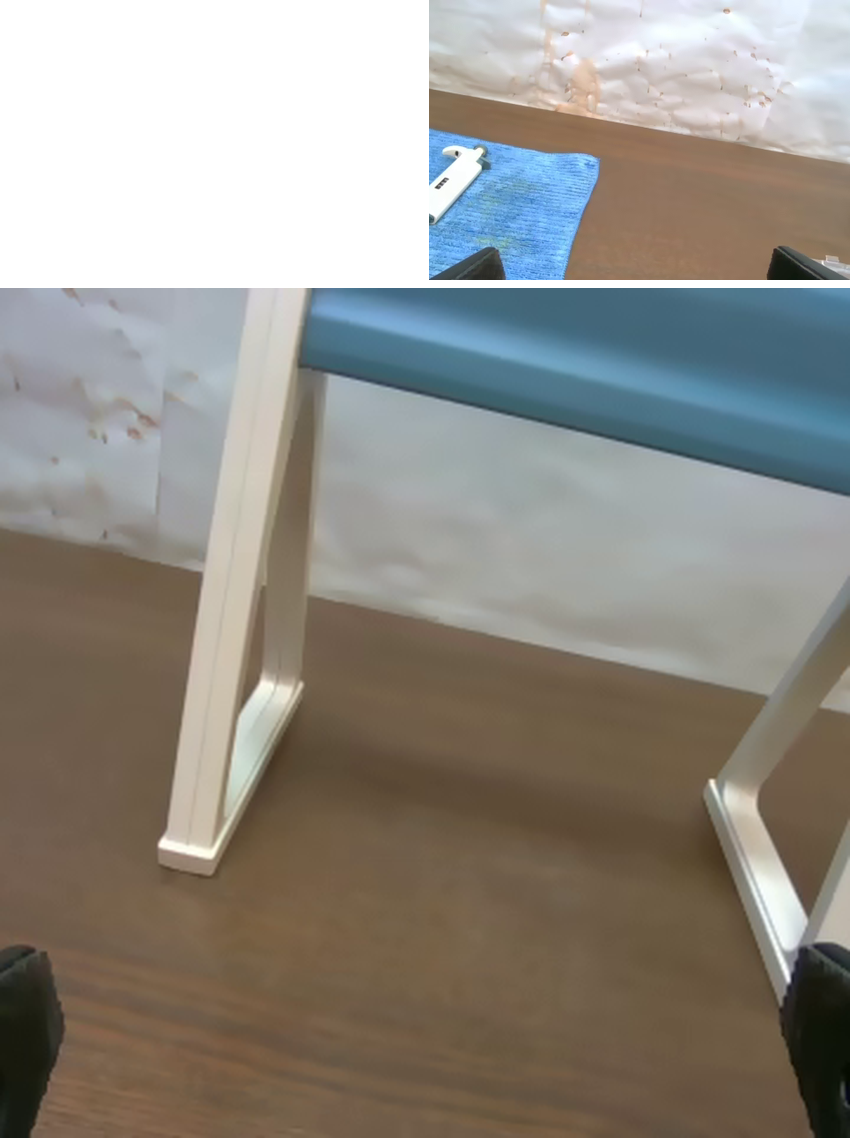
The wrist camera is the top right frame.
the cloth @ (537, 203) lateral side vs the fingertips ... left
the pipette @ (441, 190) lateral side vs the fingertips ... left
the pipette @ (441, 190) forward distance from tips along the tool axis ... 18.0 cm
